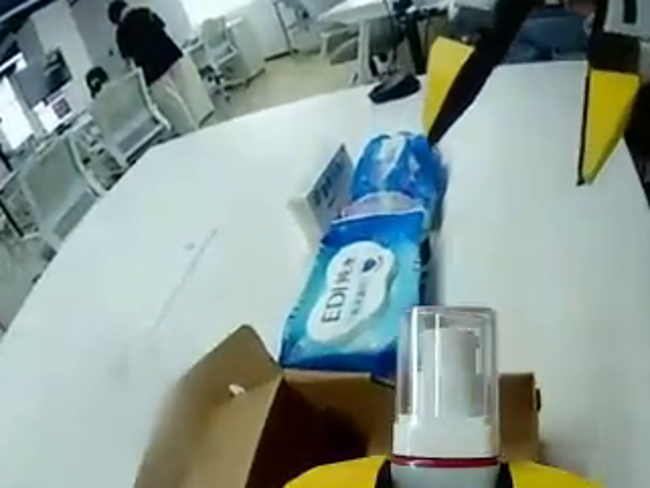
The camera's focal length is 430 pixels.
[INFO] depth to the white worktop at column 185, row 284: 561mm.
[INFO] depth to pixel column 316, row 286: 393mm.
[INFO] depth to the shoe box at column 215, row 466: 270mm.
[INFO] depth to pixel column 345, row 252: 411mm.
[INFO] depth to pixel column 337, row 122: 761mm.
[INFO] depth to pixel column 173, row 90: 3290mm.
